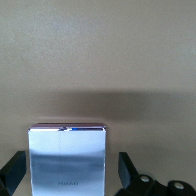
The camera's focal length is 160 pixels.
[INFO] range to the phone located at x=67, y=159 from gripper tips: 13 mm
